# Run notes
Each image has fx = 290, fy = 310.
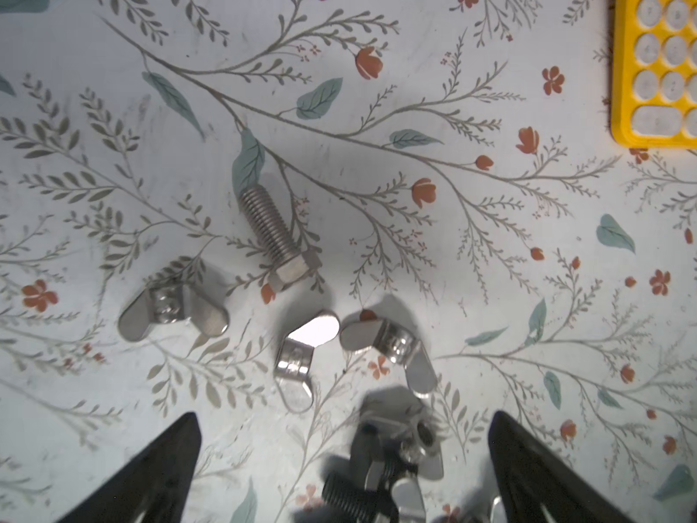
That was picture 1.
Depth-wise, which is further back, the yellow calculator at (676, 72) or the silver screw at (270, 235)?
the yellow calculator
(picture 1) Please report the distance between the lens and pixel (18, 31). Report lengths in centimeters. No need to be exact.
14 cm
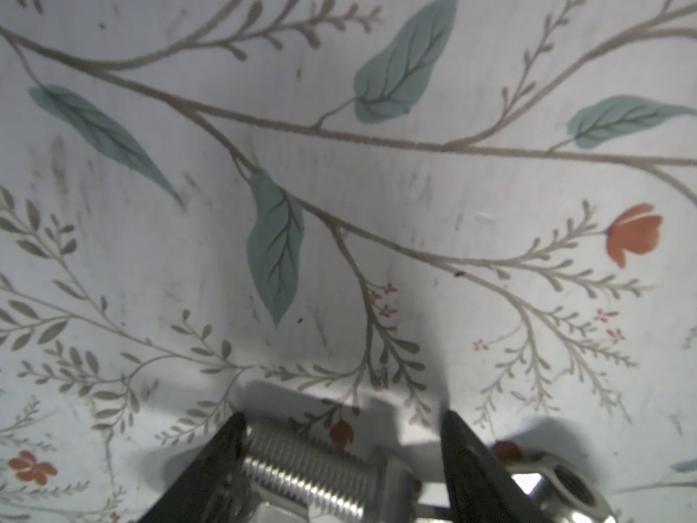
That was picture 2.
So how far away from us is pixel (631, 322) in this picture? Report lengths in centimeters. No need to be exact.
9 cm
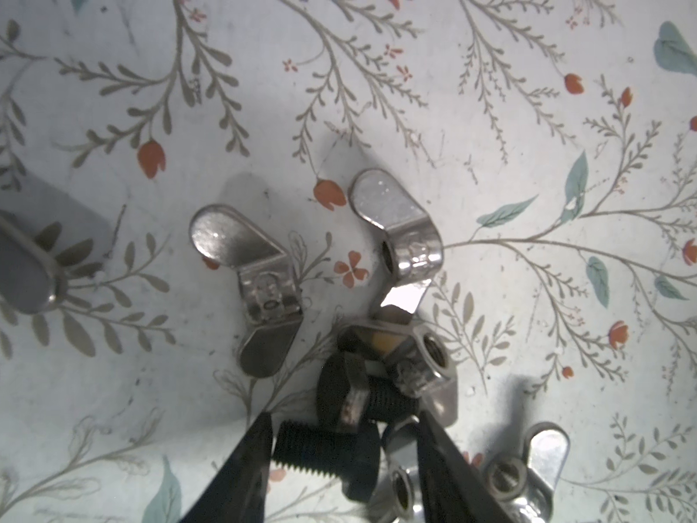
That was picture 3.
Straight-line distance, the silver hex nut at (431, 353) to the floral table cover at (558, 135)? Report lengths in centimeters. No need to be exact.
10 cm
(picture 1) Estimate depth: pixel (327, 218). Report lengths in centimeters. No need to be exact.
16 cm
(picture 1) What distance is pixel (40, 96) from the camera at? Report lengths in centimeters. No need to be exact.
14 cm
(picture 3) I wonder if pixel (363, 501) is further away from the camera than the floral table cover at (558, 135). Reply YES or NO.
NO
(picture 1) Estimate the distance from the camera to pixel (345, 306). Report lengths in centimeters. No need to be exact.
16 cm
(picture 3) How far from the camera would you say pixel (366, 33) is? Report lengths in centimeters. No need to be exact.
10 cm
